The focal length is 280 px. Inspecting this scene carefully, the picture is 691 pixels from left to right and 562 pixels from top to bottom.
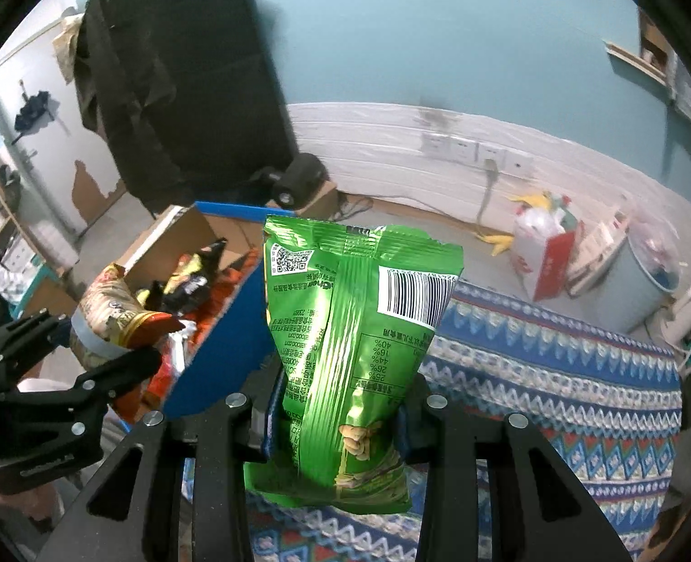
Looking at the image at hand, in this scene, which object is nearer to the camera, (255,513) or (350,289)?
(350,289)

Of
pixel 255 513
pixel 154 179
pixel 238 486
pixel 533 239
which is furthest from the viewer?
pixel 154 179

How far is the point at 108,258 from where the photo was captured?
1260 millimetres

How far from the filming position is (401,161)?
850 millimetres

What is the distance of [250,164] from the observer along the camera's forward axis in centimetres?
85.6

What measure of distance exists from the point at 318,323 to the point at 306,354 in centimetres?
1.0

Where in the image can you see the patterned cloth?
(551, 361)

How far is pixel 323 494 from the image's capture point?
0.076 meters

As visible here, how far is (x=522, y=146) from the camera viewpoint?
1.938ft

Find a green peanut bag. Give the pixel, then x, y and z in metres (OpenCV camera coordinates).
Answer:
(347, 348), at (0.001, 0.019, 0.078)

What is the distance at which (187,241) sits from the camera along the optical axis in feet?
1.360

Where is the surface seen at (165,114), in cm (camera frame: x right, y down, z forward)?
(-46.7, -43.6, 52.4)

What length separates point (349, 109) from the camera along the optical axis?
0.778 metres

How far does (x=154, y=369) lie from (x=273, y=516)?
0.696ft

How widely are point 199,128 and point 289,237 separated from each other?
78.3cm

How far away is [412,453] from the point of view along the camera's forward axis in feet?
0.210

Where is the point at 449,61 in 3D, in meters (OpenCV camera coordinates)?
(0.273, -0.560, 0.517)

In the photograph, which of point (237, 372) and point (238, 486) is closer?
point (238, 486)

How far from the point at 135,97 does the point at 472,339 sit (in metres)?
0.873
